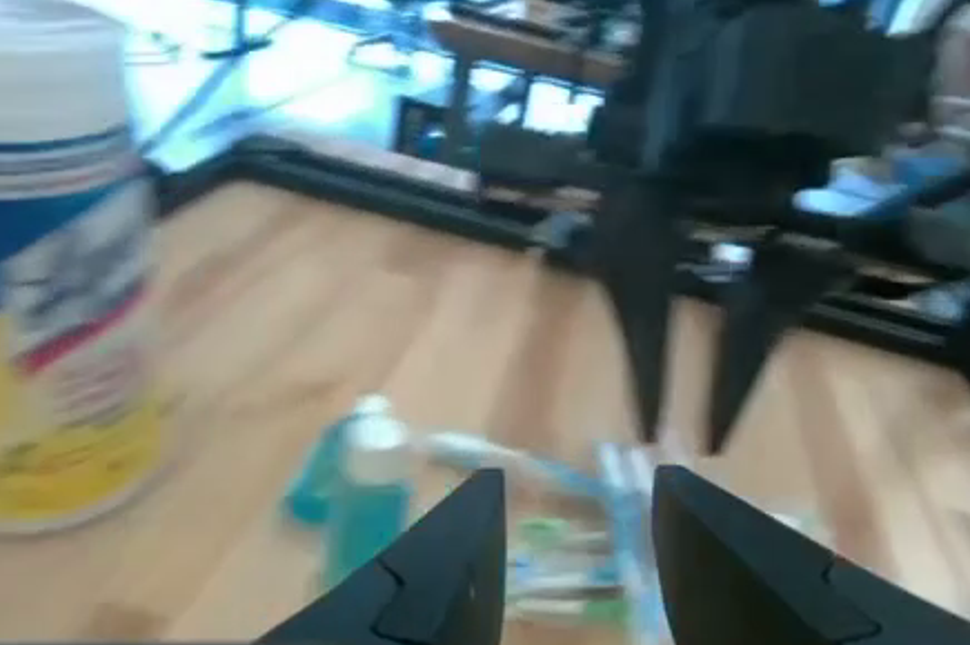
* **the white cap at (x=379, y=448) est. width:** 1.0 inches
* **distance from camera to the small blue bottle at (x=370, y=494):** 11.8 inches
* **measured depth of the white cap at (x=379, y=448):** 11.3 inches
